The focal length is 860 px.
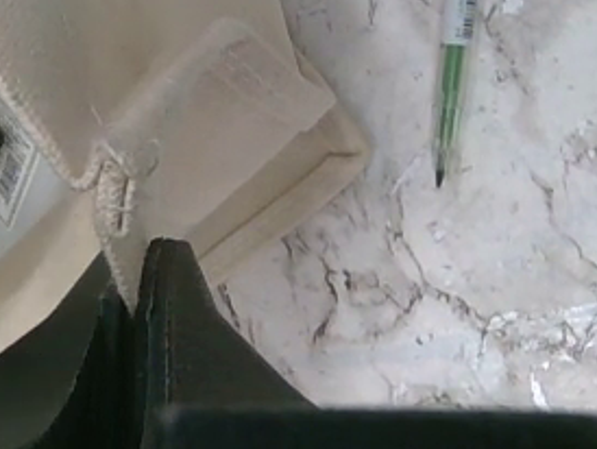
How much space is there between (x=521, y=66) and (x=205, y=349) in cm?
20.9

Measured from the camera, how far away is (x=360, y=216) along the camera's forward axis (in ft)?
0.989

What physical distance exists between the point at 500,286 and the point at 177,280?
186mm

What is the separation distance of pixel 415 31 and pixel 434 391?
12.0 centimetres

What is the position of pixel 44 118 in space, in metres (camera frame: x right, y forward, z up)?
(-0.038, 0.123, 0.016)

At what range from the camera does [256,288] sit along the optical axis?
318 millimetres

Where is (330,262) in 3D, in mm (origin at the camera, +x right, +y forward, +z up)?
(10, 307, -13)

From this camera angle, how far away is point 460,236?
0.290 m

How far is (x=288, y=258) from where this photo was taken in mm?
313

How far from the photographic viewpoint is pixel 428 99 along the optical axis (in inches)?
11.37

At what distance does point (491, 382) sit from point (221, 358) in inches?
8.43

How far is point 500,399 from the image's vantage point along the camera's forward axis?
0.959 ft

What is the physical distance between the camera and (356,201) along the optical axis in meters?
0.301

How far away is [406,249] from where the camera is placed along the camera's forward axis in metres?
0.297

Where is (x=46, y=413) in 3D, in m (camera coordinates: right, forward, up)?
(-0.022, 0.075, -0.017)

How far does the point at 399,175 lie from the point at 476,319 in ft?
0.174

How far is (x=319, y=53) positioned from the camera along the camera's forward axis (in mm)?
300
